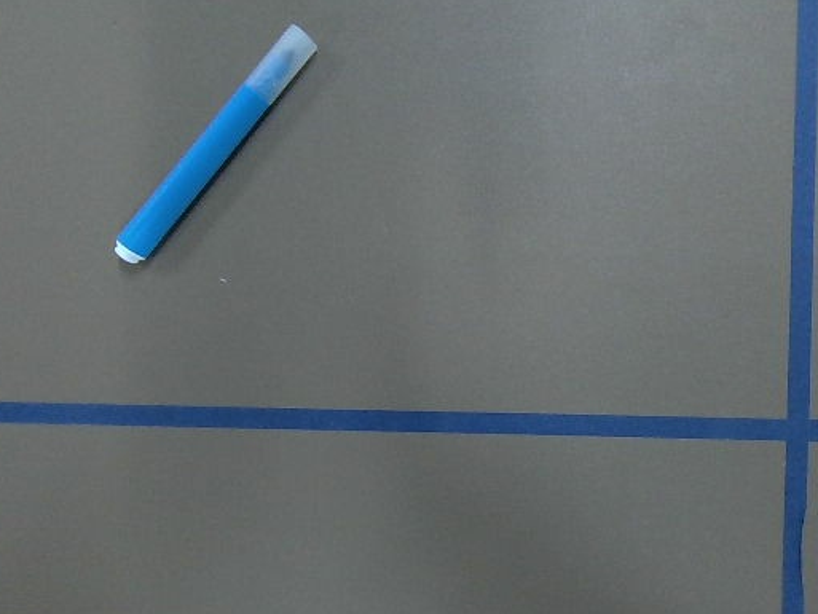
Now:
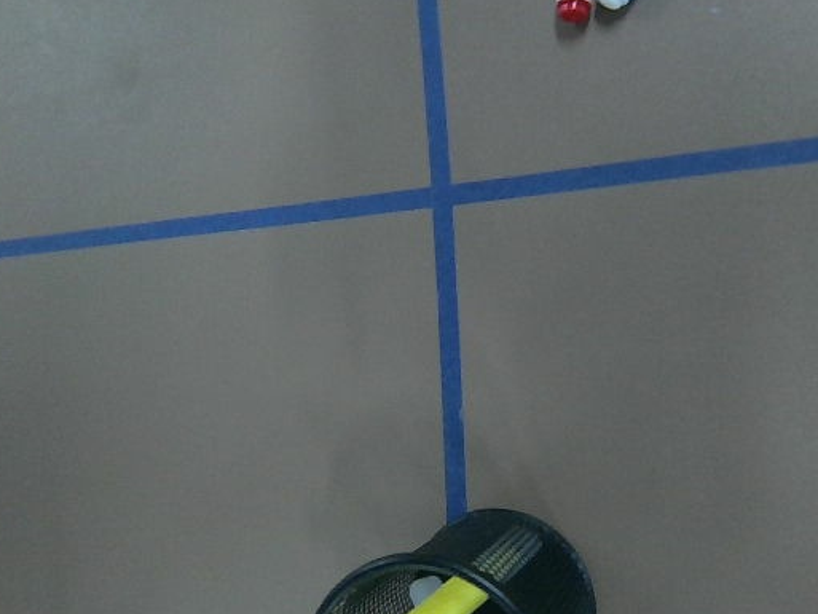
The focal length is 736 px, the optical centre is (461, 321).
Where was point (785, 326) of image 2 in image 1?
[257, 567]
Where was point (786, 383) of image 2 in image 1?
out of view
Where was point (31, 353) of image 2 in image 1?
out of view
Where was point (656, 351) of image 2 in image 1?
[150, 580]
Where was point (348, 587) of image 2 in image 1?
out of view
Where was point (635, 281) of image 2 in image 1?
[137, 515]
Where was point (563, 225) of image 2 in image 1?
[77, 456]
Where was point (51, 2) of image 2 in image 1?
out of view
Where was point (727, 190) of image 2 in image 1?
[221, 444]
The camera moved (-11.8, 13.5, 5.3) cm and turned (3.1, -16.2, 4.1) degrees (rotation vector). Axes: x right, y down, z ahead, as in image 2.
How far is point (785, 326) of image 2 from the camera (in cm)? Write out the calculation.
Match in image 1: (257, 567)
Lens distortion: small
With the camera's turn undone = (257, 567) rotated by (-3.1, 16.2, -4.1) degrees = (487, 610)
Disparity in x = 487 − 785 = -298 px
Pixels from centre = 487 − 461 = 26 px
Depth = (focal length × move right − pixels from centre × move ahead) / disparity = (736 × (-11.8) − 26 × 5.3) / (-298) = (-8684.8 − 137.8) / (-298) = -8822.6 / (-298) = 29.6 cm
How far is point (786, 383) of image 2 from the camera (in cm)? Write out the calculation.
Match in image 1: out of view, so can't triangulate
Estimated depth ≈ 29.5 cm
